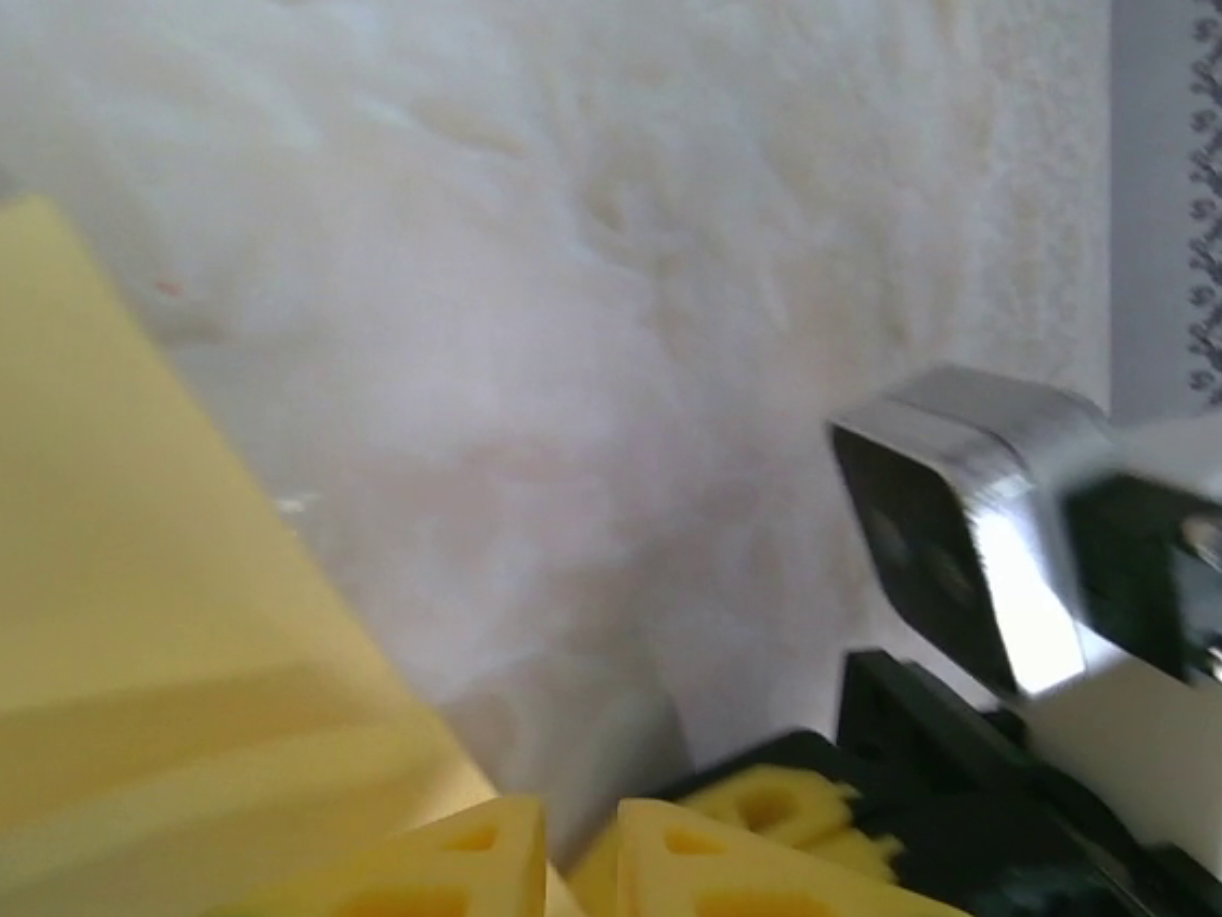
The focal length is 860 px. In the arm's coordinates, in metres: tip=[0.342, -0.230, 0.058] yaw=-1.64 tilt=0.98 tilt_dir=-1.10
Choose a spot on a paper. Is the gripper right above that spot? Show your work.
Paper: pixel (94, 651)
Going straight down, the gripper lands at: (342, 766)
Offset right in the image ~ -0.033 m
Offset up in the image ~ 0.020 m
Image right, in the arm's axes = (cos(yaw), sin(yaw)) = (cos(-1.64), sin(-1.64)) = (-0.069, -0.998)
Image up, in the arm's axes = (-sin(yaw), cos(yaw)) = (0.998, -0.069)
Move = offset right * image right + offset up * image up = -0.033 * (-0.069, -0.998) + 0.020 * (0.998, -0.069) = (0.022, 0.032) m
Goal = tip + move = (0.342, -0.230) + (0.022, 0.032) = (0.364, -0.198) m
Length of the move = sqrt(0.022**2 + 0.032**2) = 0.039 m
Lined up (within 0.02 m)? 0.039 >= 0.02, so no
